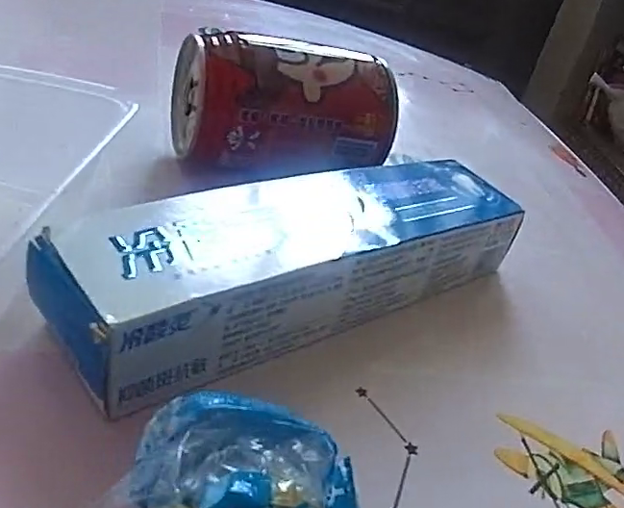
| the red can at (286, 99) to the long blue toothpaste box at (262, 263) straight line | 99 millimetres. |
| the table at (454, 359) to the spot at pixel (234, 193) straight line | 98 millimetres. |
| the spot at pixel (264, 76) to the spot at pixel (8, 189) straight line | 112 millimetres. |
| the spot at pixel (363, 0) to the spot at pixel (572, 386) straight line | 1395 millimetres. |
